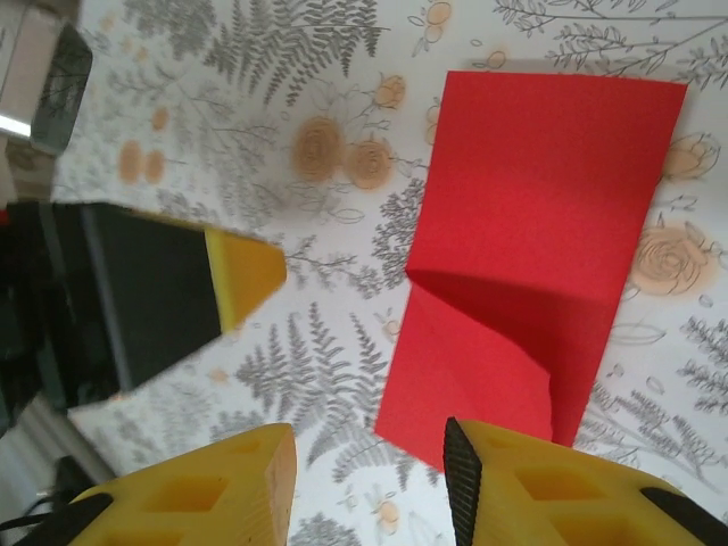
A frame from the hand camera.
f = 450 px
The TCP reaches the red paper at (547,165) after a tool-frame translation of 8 cm right, 3 cm up and 13 cm forward.
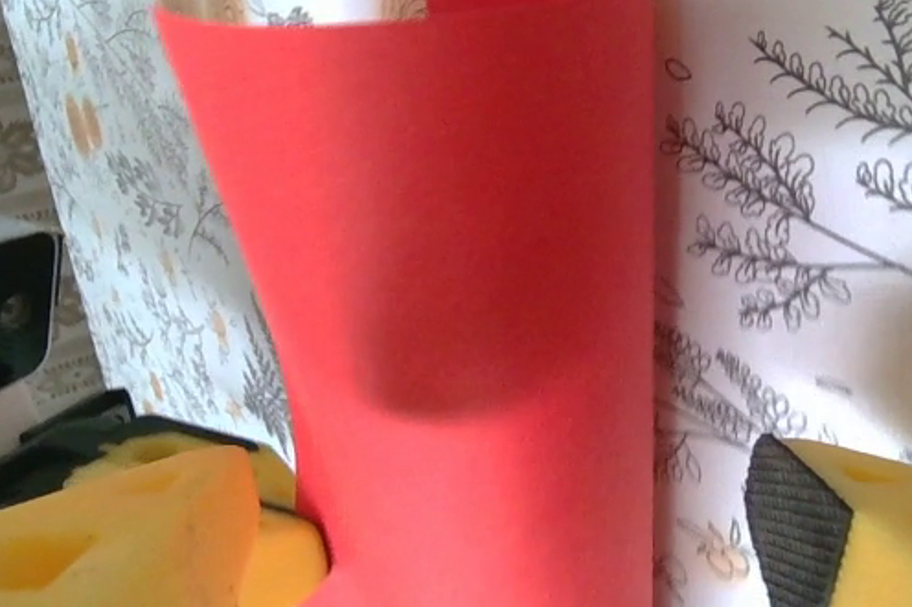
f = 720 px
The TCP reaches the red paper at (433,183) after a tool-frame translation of 1 cm left, 4 cm up and 1 cm forward.
